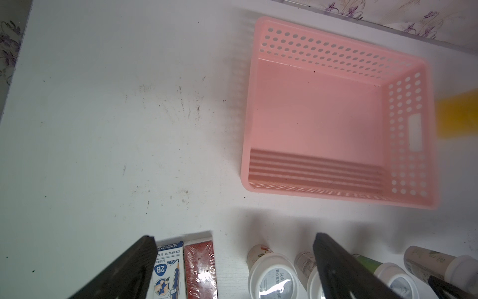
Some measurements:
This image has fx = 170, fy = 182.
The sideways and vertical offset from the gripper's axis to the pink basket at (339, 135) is 217 mm to the right and 49 mm down.
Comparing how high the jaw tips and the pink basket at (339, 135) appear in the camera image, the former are lower.
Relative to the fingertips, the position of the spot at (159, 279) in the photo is lower.
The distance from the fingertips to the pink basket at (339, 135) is 343 mm.
